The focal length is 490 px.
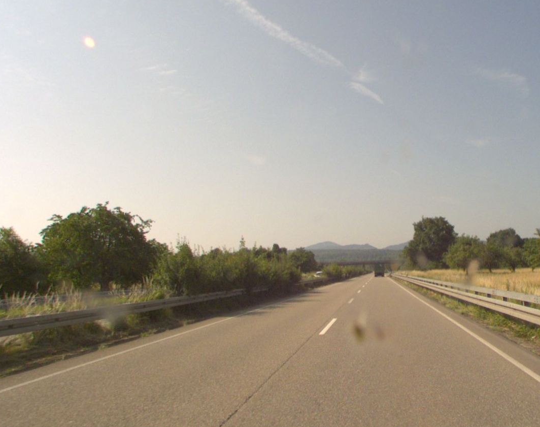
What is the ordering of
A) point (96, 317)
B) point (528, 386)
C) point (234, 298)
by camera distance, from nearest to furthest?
point (528, 386) < point (96, 317) < point (234, 298)

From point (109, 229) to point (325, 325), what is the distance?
143ft

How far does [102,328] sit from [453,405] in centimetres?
1068

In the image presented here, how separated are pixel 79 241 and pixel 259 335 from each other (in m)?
44.1

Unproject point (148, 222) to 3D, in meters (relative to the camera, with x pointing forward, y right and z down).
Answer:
(58.48, -12.60, 1.21)

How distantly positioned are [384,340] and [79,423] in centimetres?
653

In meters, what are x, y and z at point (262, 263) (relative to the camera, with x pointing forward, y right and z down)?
(27.21, -0.19, 2.70)

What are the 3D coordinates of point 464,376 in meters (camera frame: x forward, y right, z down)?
(6.34, 2.73, 2.26)

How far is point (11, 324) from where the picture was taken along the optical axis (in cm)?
1025

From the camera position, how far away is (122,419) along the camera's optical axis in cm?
542

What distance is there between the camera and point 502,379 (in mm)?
6096

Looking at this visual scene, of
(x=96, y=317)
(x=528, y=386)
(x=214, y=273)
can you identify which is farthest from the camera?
(x=214, y=273)

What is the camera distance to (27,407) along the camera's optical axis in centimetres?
613

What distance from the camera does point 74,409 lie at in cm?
598

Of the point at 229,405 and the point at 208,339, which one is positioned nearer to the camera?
the point at 229,405

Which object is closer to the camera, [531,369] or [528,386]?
[528,386]

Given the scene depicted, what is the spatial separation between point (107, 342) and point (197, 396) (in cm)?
708

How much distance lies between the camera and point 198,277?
769 inches

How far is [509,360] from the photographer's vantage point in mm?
7296

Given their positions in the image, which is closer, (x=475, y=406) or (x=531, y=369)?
(x=475, y=406)

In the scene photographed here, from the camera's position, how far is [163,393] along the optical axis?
21.1 ft

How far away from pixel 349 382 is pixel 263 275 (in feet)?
75.0

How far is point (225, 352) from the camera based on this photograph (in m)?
9.53
